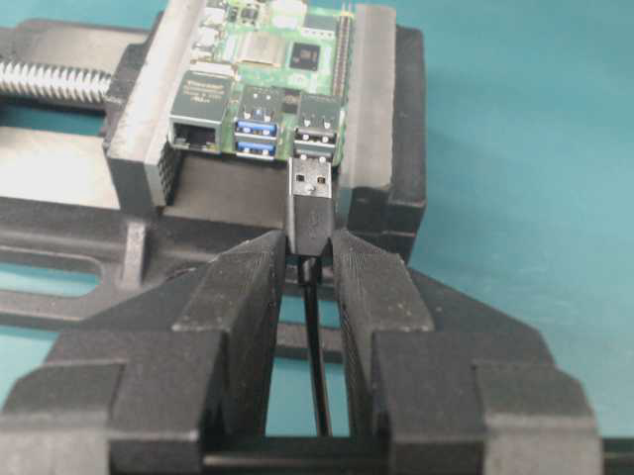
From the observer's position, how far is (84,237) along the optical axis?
237 mm

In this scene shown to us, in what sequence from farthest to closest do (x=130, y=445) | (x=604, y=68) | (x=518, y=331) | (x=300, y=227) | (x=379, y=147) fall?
(x=604, y=68) → (x=379, y=147) → (x=300, y=227) → (x=518, y=331) → (x=130, y=445)

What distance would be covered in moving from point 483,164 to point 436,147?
0.024m

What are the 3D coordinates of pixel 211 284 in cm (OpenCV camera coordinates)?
(-1.7, 0.6, 10.7)

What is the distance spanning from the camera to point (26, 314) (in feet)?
0.717

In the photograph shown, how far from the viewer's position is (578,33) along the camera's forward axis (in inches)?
15.24

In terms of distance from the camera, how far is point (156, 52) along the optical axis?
238 millimetres

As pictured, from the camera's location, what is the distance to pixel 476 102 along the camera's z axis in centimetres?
33.5

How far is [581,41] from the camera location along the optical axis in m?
0.381

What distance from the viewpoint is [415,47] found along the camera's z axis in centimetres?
26.6

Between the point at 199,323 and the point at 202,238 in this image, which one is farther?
the point at 202,238

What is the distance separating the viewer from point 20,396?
0.230 feet

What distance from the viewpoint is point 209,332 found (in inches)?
3.37

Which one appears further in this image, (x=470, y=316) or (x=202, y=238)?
(x=202, y=238)

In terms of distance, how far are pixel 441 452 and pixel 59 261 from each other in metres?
0.202

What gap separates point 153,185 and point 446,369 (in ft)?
0.502

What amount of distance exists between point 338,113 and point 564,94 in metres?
0.194

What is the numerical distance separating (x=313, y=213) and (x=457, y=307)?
81mm

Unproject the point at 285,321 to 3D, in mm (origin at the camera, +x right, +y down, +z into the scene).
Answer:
(-10, 27, 231)

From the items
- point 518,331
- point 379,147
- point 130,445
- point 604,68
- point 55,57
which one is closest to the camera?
point 130,445

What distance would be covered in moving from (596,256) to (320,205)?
5.92 inches

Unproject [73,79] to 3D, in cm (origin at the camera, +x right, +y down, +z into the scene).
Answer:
(-9.1, -6.3, 24.6)

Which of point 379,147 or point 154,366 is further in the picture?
point 379,147
